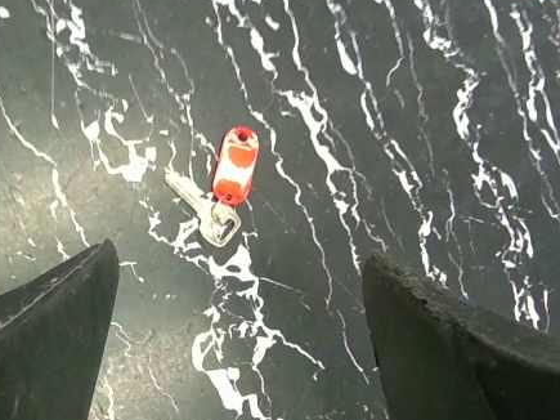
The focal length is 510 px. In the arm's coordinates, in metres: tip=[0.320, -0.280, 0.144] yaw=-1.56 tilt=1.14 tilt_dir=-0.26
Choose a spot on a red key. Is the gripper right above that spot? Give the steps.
Red key: at (236, 164)
Spot straight below the gripper: (110, 274)
Offset right in the image ~ 0.069 m
Offset up in the image ~ 0.066 m
Image right, in the arm's axes = (cos(yaw), sin(yaw)) = (cos(-1.56), sin(-1.56)) = (0.011, -1.000)
Image up, in the arm's axes = (-sin(yaw), cos(yaw)) = (1.000, 0.011)
Move = offset right * image right + offset up * image up = 0.069 * (0.011, -1.000) + 0.066 * (1.000, 0.011) = (0.067, -0.068) m
Target = tip + move = (0.320, -0.280) + (0.067, -0.068) = (0.387, -0.348) m
Distance to move = sqrt(0.067**2 + (-0.068)**2) = 0.095 m
Lined up (within 0.02 m)? 0.095 >= 0.02, so no
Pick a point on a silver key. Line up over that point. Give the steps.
Silver key: at (205, 215)
Spot straight below the gripper: (110, 274)
Offset right in the image ~ 0.052 m
Offset up in the image ~ 0.034 m
Image right, in the arm's axes = (cos(yaw), sin(yaw)) = (cos(-1.56), sin(-1.56)) = (0.011, -1.000)
Image up, in the arm's axes = (-sin(yaw), cos(yaw)) = (1.000, 0.011)
Move = offset right * image right + offset up * image up = 0.052 * (0.011, -1.000) + 0.034 * (1.000, 0.011) = (0.035, -0.052) m
Target = tip + move = (0.320, -0.280) + (0.035, -0.052) = (0.355, -0.332) m
Distance to move = sqrt(0.035**2 + (-0.052)**2) = 0.063 m
Lined up before the move (within 0.02 m)? 0.063 >= 0.02, so no
